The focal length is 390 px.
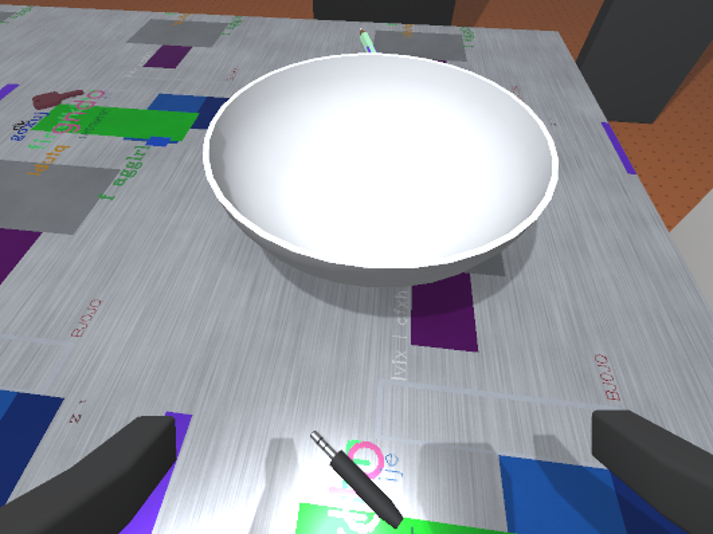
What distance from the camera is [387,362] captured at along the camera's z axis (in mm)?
197

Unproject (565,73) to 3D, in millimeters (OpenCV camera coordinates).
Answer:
(205, -192, 383)

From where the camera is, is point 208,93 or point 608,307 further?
point 208,93

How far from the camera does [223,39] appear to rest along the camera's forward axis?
0.41 metres

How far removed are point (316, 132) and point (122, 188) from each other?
0.472 feet

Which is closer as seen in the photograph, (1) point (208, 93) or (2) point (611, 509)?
(2) point (611, 509)

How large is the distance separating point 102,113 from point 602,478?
42.1cm

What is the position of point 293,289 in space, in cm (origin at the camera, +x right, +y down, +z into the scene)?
(-3.7, 1.2, 22.1)

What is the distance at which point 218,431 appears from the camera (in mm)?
175

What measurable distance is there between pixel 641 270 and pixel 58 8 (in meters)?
0.67

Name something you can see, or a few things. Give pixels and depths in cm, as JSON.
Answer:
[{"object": "bowl", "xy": [379, 168], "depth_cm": 28.1}, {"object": "key", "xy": [53, 98], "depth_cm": 32.7}, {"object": "plug", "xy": [360, 483], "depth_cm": 15.9}]

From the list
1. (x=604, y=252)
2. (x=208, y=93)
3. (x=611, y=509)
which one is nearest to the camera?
(x=611, y=509)

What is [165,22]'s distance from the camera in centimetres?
43.7

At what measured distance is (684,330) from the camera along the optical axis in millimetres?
215

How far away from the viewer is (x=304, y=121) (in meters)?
0.27

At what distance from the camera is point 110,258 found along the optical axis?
230mm

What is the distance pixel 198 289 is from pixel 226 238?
40mm

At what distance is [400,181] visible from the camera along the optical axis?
27.3 cm
